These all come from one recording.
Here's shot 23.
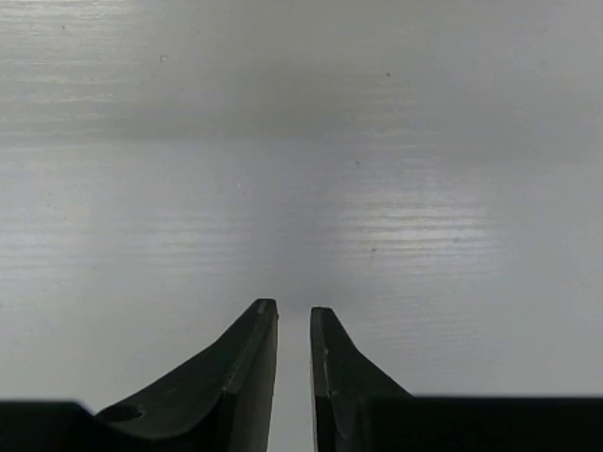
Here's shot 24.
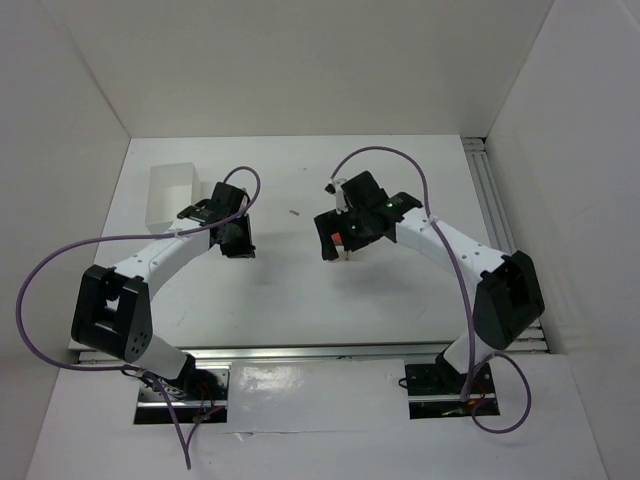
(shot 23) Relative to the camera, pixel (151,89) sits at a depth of 19 cm.
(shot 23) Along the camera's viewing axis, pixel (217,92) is 19 cm out.
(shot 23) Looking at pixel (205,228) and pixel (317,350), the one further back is pixel (205,228).
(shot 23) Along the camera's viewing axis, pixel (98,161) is 19 cm out.
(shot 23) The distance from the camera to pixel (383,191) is 22 cm.
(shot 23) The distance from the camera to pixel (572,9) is 20 cm.
